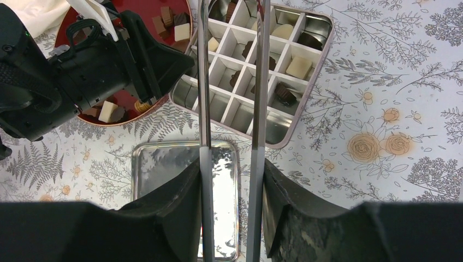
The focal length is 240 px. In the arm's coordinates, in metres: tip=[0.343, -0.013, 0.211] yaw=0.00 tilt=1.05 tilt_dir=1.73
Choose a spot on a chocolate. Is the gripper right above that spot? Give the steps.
Chocolate: at (306, 39)
Where the gripper would land: (272, 166)
Gap right in the picture ~ 0.055 m
Gap up in the picture ~ 0.169 m
Picture right, in the arm's axes = (cos(yaw), sin(yaw)) = (cos(0.00), sin(0.00)) = (1.000, 0.000)
Picture up, in the arm's axes = (-sin(yaw), cos(yaw)) = (0.000, 1.000)
Move = gap right * picture right + gap up * picture up = 0.055 * (1.000, 0.000) + 0.169 * (0.000, 1.000) = (0.055, 0.169) m
Target = tip + move = (0.343, -0.013) + (0.055, 0.169) = (0.398, 0.156) m
Distance to move = sqrt(0.055**2 + 0.169**2) = 0.178 m
Lined up (within 0.02 m)? 0.178 >= 0.02, so no
